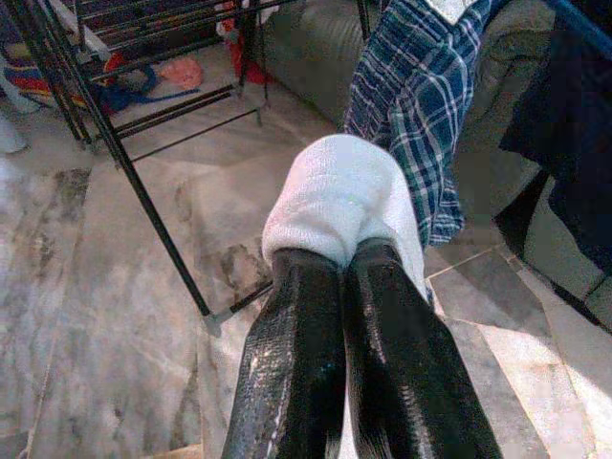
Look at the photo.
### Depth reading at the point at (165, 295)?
84.9 centimeters

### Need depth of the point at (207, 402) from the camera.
70.9 centimeters

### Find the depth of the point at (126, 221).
98.3 centimeters

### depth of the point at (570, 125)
50.7 centimeters

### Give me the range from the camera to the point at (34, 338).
79.3 centimeters

